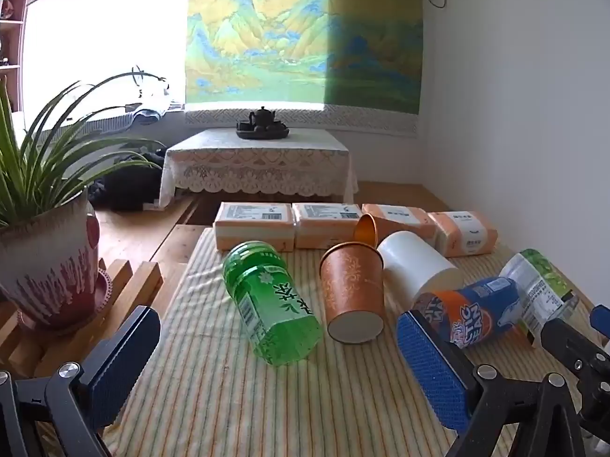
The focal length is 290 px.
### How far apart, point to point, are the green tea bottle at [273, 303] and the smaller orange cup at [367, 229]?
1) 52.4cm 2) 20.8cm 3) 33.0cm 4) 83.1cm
2

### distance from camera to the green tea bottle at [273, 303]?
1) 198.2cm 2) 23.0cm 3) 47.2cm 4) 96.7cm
2

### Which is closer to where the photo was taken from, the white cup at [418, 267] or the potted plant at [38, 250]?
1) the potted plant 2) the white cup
1

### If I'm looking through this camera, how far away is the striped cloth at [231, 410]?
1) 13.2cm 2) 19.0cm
2

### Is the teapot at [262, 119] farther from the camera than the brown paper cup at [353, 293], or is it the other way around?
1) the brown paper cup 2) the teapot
2

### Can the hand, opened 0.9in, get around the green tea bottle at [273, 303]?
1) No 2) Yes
1

